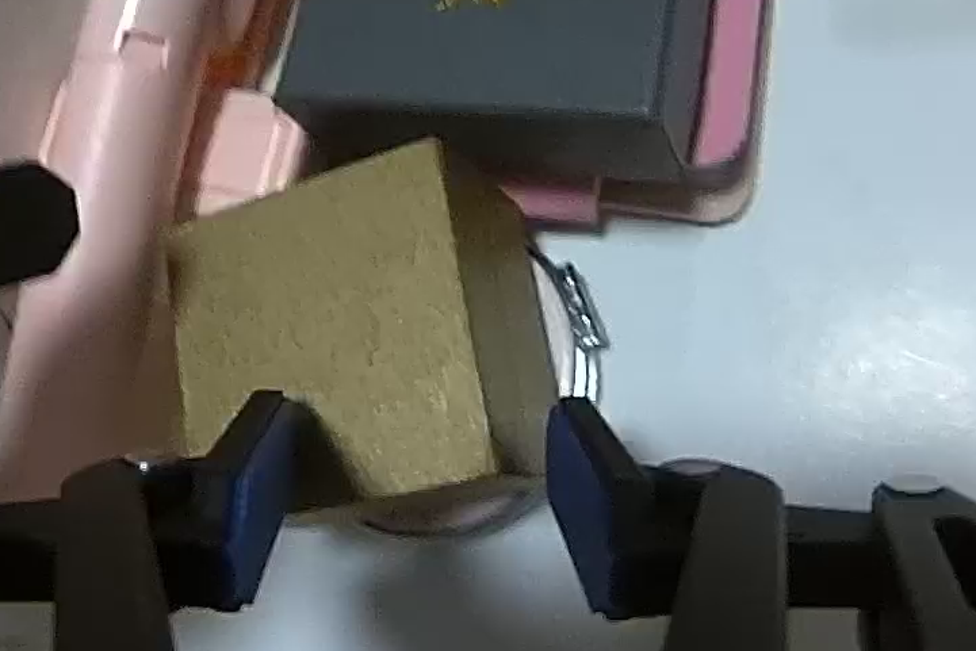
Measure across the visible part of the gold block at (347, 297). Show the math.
Actual size: about 5.1 cm
Edges: (324, 175), (386, 499)
Size in the image = sqrt((386 - 324)^2 + (499 - 175)^2) = 330 px
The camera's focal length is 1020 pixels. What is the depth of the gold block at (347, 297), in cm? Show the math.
Depth = focal length * actual size / size in the image = 1020 * 5.1 / 330 = 15.8 cm
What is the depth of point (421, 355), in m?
0.145
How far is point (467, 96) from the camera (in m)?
0.177
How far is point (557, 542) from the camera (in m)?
0.203
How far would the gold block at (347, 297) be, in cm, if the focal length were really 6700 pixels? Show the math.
Depth = focal length * actual size / size in the image = 6700 * 5.1 / 330 = 103.5 cm
